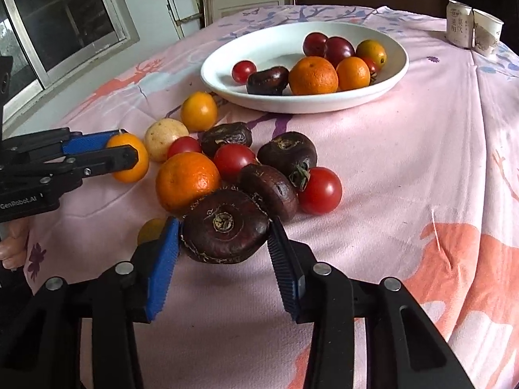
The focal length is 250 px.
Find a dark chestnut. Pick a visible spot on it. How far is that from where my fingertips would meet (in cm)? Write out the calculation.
Where the fingertips would meet: at (226, 228), depth ≈ 12.9 cm
Dark chestnut: at (226, 227), depth ≈ 11.5 cm
Ahead = object depth − fingertip depth = 11.5 − 12.9 = -1.4 cm
Right of the fingertips ≈ 0.0 cm
Down from the fingertips ≈ -0.4 cm
Distance = √(ahead² + right² + down²) = √((-1.4)² + 0.0² + (-0.4)²) = 1.5 cm
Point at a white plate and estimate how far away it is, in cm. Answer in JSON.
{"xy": [267, 48], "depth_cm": 35.0}
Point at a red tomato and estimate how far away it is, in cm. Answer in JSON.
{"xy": [230, 157], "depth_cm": 16.9}
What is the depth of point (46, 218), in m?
0.189
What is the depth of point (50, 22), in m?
0.928
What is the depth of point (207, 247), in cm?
11.1
